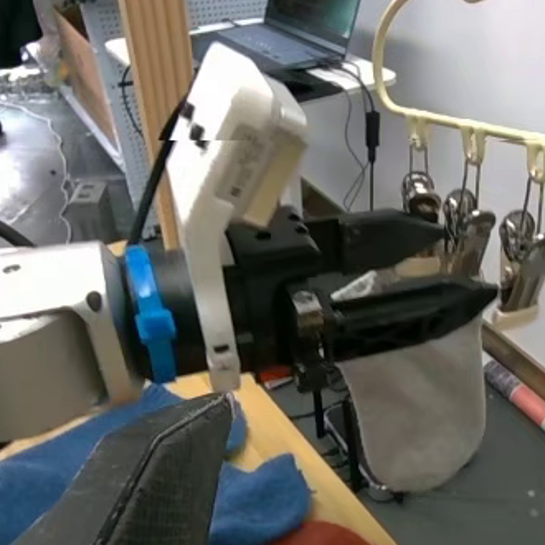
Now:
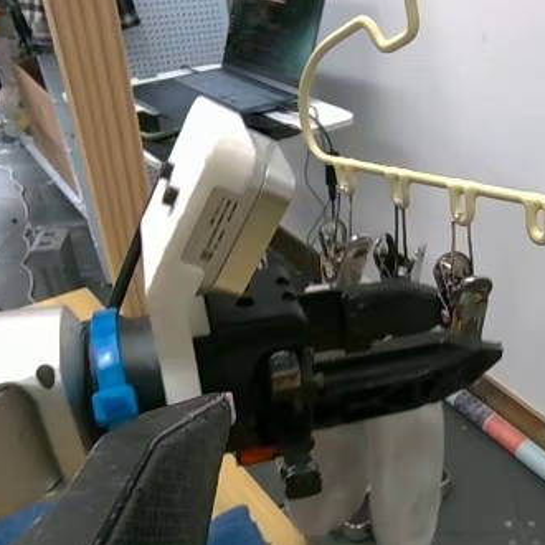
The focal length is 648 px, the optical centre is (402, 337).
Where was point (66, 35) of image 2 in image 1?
out of view
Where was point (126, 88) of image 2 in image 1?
[184, 38]
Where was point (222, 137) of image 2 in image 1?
moved
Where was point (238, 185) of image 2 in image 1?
moved
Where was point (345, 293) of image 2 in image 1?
moved
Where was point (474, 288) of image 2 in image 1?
[544, 245]
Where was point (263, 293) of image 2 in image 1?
moved
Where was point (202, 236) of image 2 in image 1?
moved
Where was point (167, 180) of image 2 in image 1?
moved
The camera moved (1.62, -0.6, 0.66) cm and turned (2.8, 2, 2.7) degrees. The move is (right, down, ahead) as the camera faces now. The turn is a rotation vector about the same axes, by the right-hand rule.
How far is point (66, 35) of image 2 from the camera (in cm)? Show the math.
Same point in image 1: out of view, so can't triangulate
Depth ≈ 45.7 cm
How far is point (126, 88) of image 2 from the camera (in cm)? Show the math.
Same point in image 1: (184, 38)
Lens distortion: small
Without the rotation = (184, 38) rotated by (-2.8, -2, -2.7) degrees = (150, 83)
Parallax in x = 150 - 126 = 24 px
Pixels from centre = 150 - 402 = -252 px
Depth = (focal length · move right - pixels from centre · move ahead) / parallax = (648 · 1.62 - (-252) · 0.66) / 24 = (1049.76 - (-166.32)) / 24 = 1216.08 / 24 = 50.7 cm
